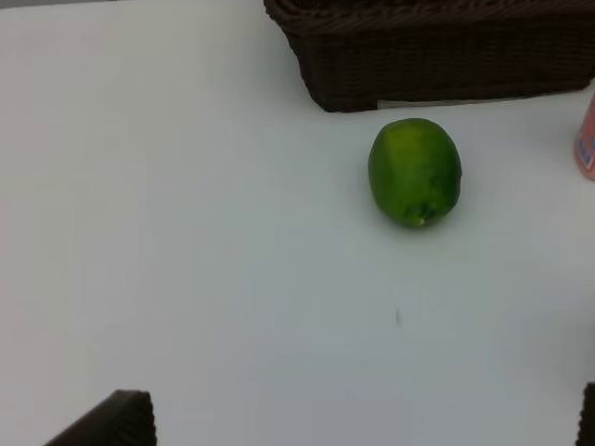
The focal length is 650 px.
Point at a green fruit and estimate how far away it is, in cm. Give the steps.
Pixel: (415, 168)
Edge pixels: (414, 119), (414, 226)
Size in the image = 226 − 119 = 107 px
True size ≈ 7.3 cm
Depth = focal length × true size ÷ size in the image = 650 × 7.3 ÷ 107 = 44.3 cm
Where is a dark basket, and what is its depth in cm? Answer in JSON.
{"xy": [370, 45], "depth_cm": 45.7}
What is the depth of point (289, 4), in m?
0.439
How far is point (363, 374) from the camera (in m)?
0.384
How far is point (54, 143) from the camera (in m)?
0.516
